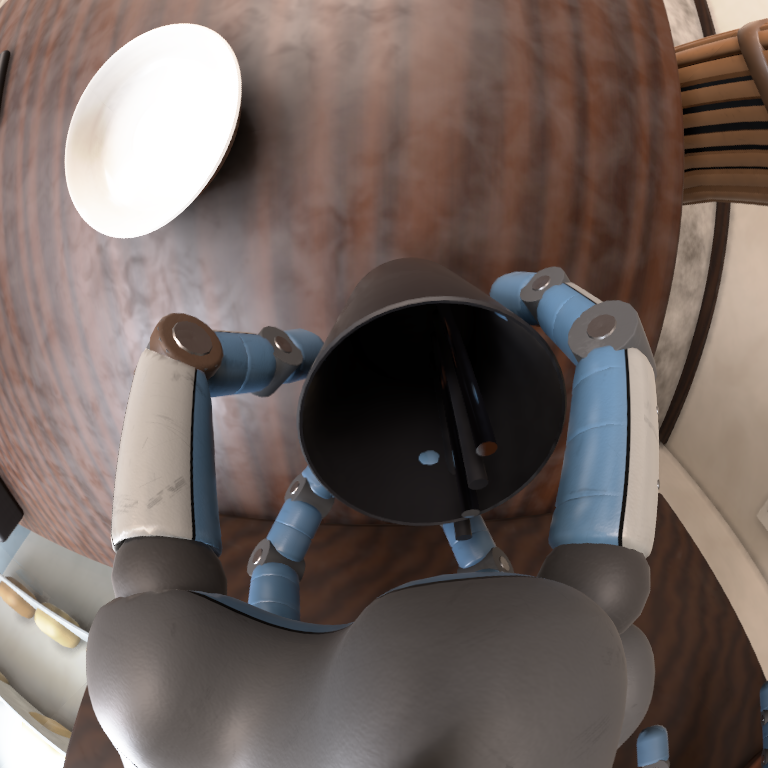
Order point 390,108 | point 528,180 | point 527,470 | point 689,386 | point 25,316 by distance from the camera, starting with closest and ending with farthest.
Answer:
point 527,470
point 390,108
point 528,180
point 25,316
point 689,386

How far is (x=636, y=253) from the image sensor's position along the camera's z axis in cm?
24.1

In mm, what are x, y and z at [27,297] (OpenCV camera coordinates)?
(-457, -111, 245)

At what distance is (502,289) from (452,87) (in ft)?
0.649

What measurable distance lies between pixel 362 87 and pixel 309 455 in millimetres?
260

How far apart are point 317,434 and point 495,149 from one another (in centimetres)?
24.5

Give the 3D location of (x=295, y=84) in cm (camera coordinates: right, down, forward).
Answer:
(-6.9, -23.3, 18.2)

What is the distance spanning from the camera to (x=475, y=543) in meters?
0.148

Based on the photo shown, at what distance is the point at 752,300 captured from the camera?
0.835 metres

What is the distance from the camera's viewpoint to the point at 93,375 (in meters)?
0.300

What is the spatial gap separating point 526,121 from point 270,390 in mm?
274

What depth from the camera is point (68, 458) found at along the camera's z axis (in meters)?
0.371

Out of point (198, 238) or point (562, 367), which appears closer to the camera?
point (198, 238)

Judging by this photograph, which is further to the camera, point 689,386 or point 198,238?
point 689,386

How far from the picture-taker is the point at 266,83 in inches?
7.04

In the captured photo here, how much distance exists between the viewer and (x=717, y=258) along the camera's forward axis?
39.31 inches

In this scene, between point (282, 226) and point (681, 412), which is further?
point (681, 412)

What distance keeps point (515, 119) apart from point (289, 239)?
0.686 feet

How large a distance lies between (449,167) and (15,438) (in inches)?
32.39

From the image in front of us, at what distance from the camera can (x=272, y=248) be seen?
0.812 ft

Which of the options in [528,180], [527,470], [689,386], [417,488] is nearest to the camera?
[527,470]

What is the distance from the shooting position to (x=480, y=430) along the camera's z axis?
0.118 m

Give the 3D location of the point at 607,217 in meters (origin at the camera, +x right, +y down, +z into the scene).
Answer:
(0.199, -0.148, 0.228)
